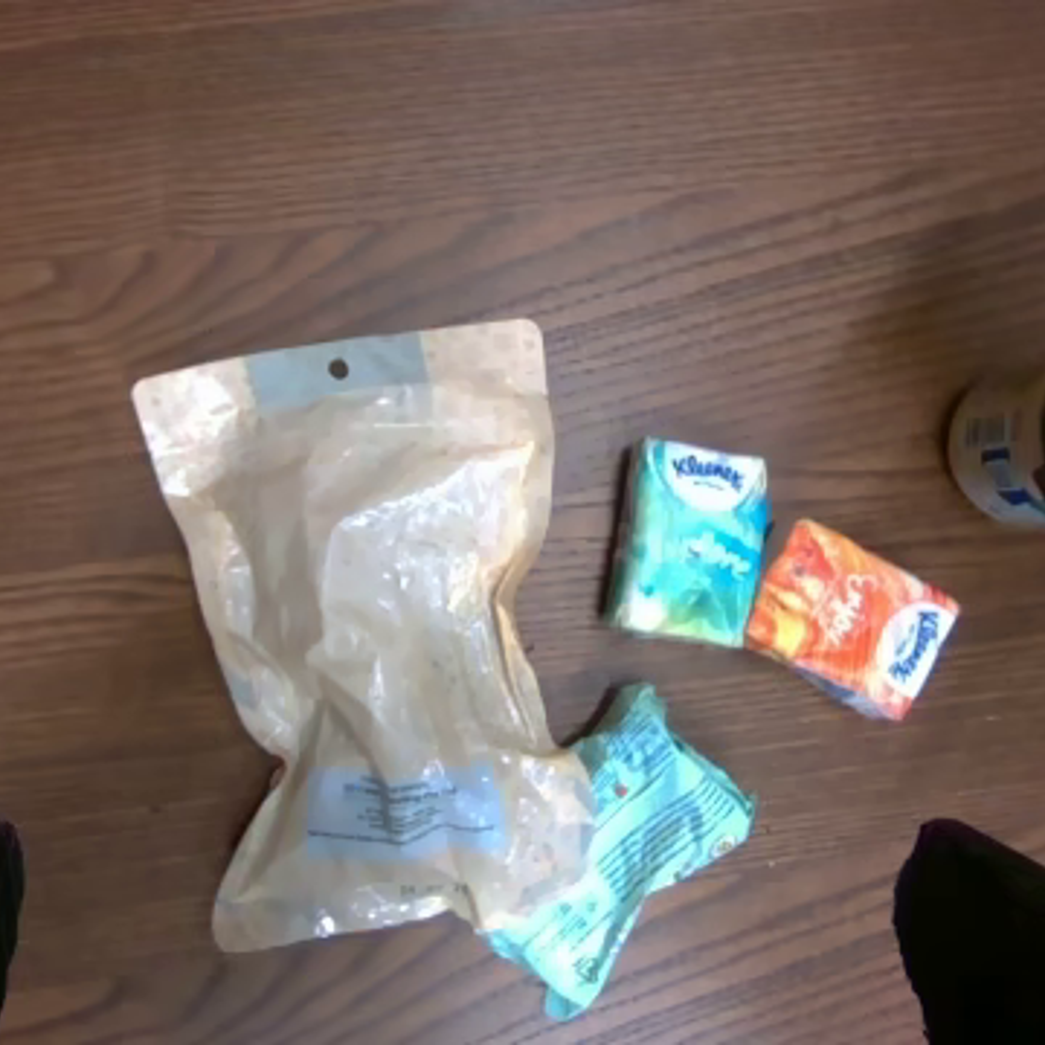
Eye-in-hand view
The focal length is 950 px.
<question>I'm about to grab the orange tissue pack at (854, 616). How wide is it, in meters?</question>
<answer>0.073 meters</answer>
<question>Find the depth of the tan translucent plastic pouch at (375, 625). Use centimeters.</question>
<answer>33.2 centimeters</answer>
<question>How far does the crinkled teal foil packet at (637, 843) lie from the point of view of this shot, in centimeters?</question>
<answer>35.4 centimeters</answer>
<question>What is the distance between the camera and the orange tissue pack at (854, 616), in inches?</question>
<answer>14.4 inches</answer>
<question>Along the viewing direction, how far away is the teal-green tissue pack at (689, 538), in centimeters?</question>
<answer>36.0 centimeters</answer>
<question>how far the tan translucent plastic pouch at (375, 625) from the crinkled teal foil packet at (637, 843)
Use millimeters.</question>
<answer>130 millimeters</answer>
